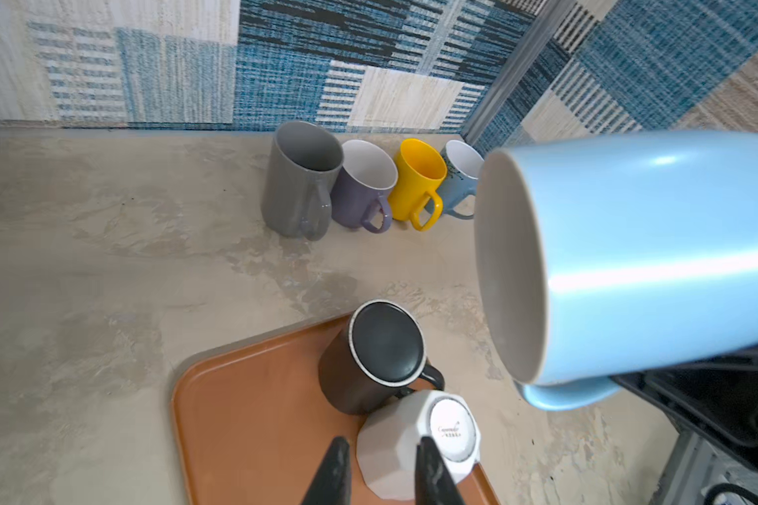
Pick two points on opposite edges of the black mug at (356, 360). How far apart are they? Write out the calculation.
True size ≈ 11.5 cm
Opposite edges: (318, 372), (423, 340)
Size in the image = √((423 - 318)² + (372 - 340)²) = 110 px
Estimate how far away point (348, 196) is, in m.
0.45
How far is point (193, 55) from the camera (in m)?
0.42
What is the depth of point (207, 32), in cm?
41.1
